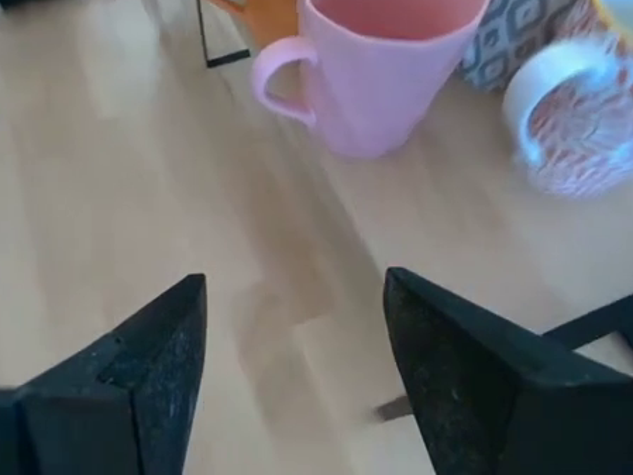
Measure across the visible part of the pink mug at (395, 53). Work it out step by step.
Real span ≈ 8.0 cm
Opposite edges: (297, 7), (448, 78)
Apparent span = √((448 - 297)² + (78 - 7)²) = 167 px
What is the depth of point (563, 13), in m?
0.24
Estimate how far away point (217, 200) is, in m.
0.44
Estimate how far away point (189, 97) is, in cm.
50.5
